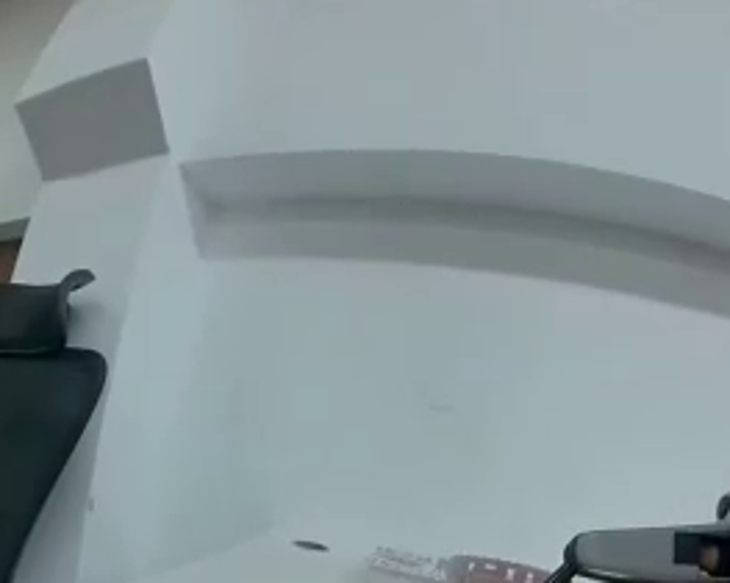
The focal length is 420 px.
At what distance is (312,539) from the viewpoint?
2.185 feet

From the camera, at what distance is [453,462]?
728 millimetres

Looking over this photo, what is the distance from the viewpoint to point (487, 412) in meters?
0.757

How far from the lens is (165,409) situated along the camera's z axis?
0.793 meters

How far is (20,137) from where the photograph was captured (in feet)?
3.687

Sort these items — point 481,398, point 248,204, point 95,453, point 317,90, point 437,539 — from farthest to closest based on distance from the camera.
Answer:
point 248,204
point 317,90
point 481,398
point 437,539
point 95,453

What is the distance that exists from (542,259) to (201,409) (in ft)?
2.517

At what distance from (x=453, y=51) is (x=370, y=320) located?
0.601 meters

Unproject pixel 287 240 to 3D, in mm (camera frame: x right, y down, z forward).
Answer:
(-168, -117, 945)

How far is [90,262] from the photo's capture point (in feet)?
2.537

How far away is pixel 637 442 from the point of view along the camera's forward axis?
0.709m

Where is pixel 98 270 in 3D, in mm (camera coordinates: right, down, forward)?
(-528, -69, 760)

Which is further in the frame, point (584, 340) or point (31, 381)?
point (584, 340)

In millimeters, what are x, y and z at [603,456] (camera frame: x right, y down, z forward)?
(453, 275, 705)

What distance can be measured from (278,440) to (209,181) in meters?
0.596

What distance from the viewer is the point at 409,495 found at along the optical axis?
0.712 metres

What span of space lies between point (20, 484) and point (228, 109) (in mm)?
852

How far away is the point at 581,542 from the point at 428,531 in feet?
1.791

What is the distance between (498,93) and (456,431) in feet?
2.150

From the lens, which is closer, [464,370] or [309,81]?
[464,370]

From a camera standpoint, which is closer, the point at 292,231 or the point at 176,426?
the point at 176,426

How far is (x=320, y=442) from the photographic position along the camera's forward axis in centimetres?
76.5

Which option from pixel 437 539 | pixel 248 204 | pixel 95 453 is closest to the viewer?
pixel 95 453
